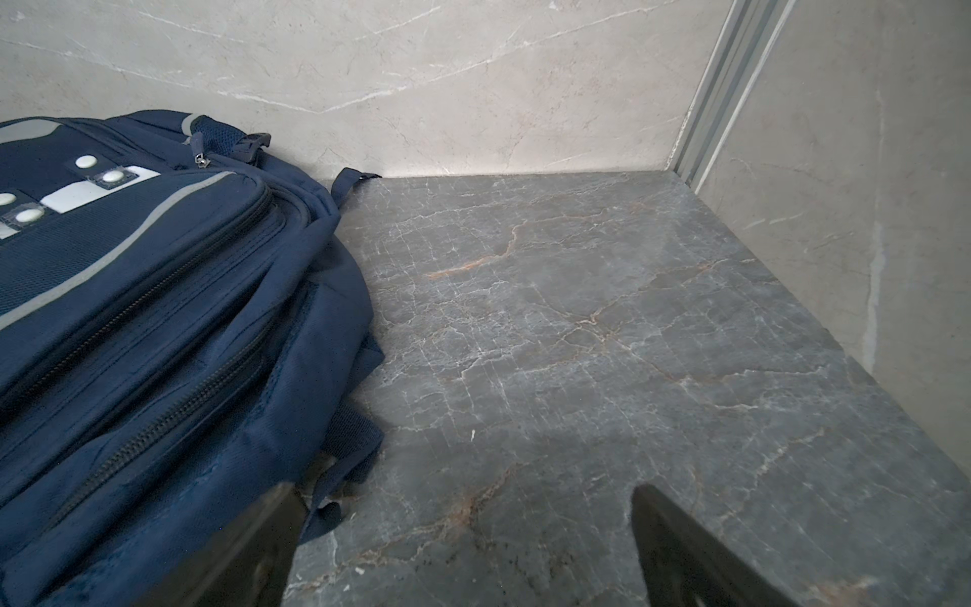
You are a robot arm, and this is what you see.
(1) Splitting the image down the middle and listing items per half, on which half's list, right or left, does the zipper at (190, 403) not appear?
Solution: right
(2) Would moving the gripper left in the camera's view bring it closer to the zipper at (190, 403)?
Solution: yes
(3) Is there more horizontal room between the backpack at (190, 348) and the left edge of the photo than between it and the right edge?
Solution: no
